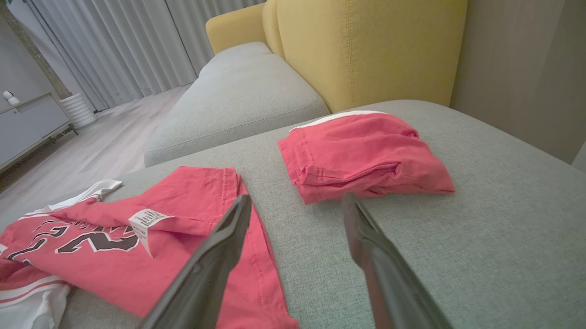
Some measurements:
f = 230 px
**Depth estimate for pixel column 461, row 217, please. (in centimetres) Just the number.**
19.9

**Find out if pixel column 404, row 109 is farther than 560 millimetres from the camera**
No.

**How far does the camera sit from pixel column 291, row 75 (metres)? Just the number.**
0.862

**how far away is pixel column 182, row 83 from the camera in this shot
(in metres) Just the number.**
3.392

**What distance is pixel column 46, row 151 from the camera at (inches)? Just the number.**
89.1

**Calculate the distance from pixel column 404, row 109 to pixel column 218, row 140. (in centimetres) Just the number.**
45.7

